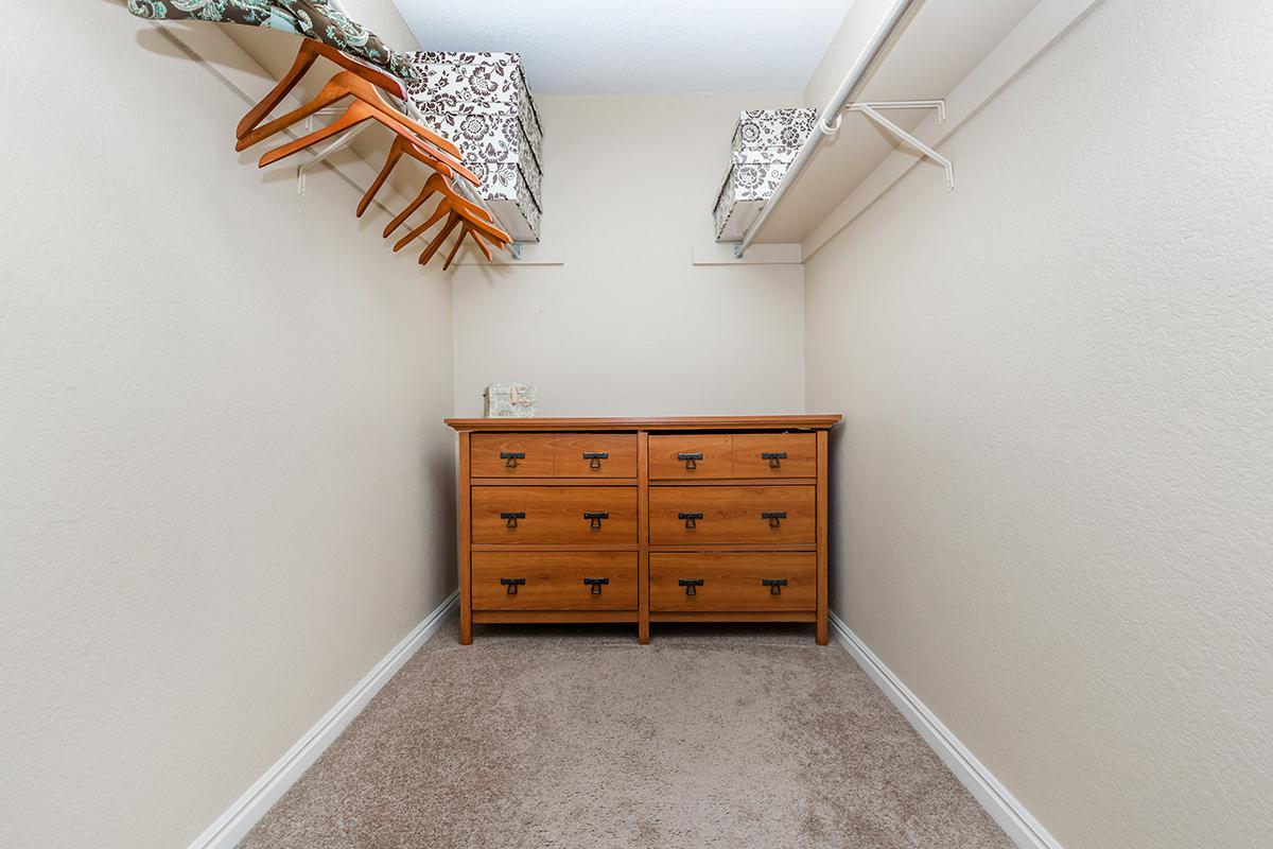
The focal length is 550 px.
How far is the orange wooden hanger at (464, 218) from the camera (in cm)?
169.4
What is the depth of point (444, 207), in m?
1.549
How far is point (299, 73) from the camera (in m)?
1.114
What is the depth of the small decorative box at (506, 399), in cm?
236.5
